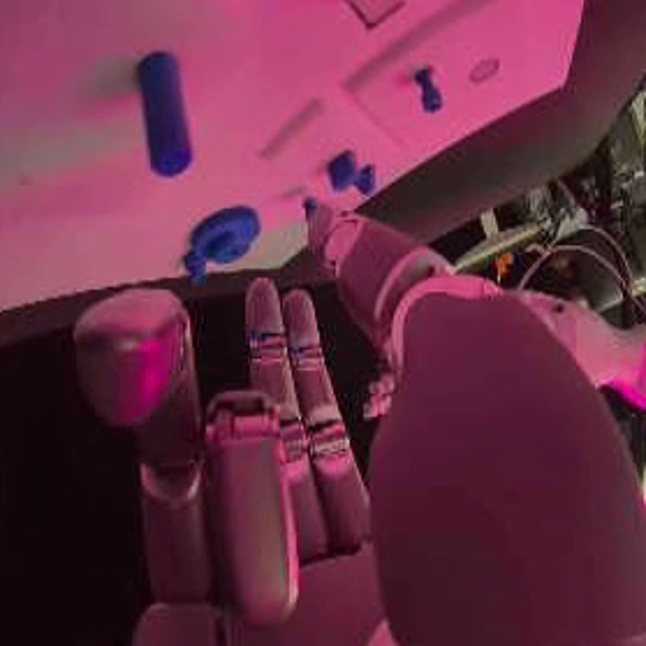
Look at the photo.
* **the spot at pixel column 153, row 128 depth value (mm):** 98
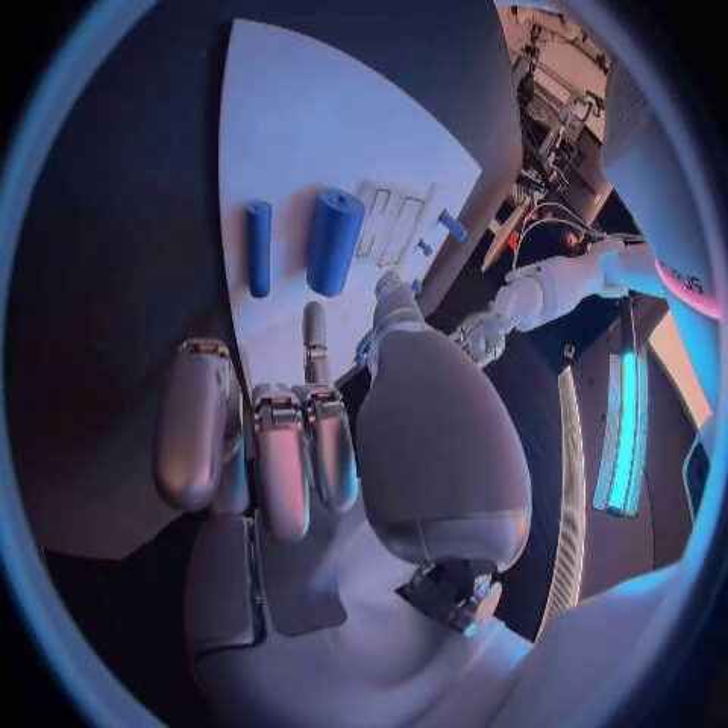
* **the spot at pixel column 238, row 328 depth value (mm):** 147
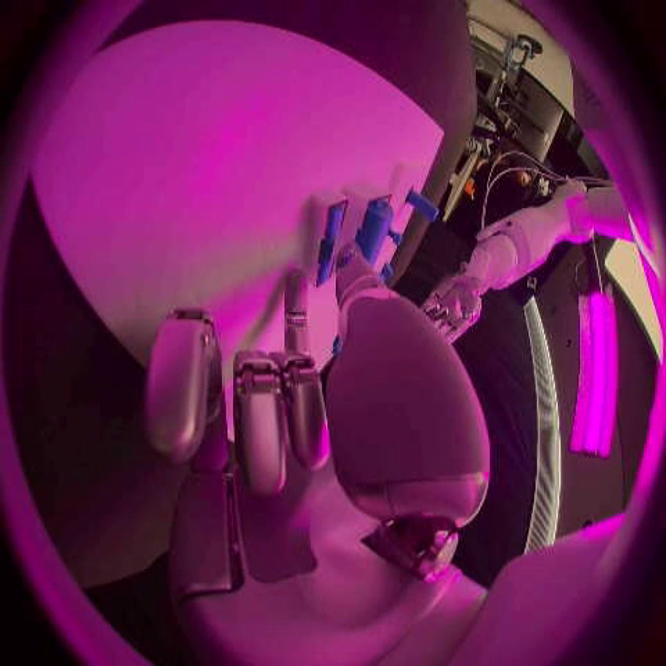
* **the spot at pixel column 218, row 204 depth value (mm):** 62
